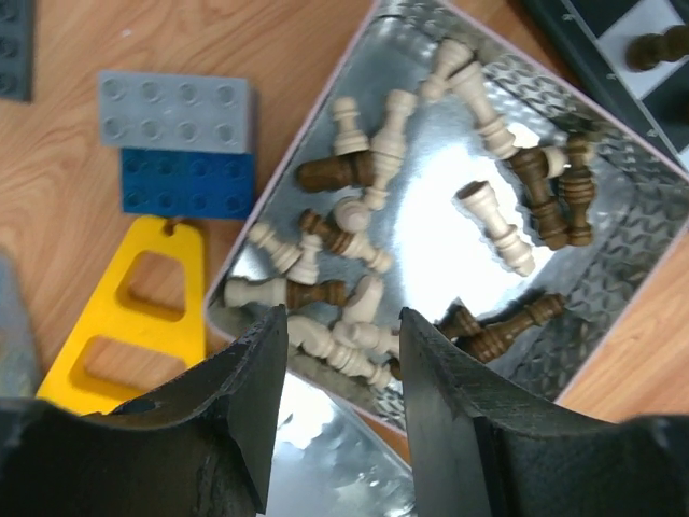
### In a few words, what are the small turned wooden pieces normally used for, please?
Playing chess.

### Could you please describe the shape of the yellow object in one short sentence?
It is a flat, tapered shape with two large cut-out openings.

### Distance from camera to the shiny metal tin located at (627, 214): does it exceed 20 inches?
no

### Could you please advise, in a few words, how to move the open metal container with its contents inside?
Keep it level to avoid spills.

